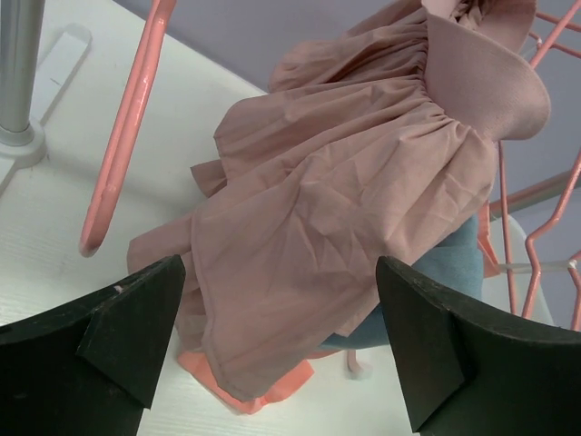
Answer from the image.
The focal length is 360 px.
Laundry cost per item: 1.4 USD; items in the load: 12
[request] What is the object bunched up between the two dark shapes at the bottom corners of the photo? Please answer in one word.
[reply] Fabric
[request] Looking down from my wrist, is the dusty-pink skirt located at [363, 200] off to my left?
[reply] No.
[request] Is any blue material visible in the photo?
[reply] Yes, some blue material is visible.
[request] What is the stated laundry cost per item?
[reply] 1.4 USD
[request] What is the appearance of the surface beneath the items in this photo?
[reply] A plain, whitish surface
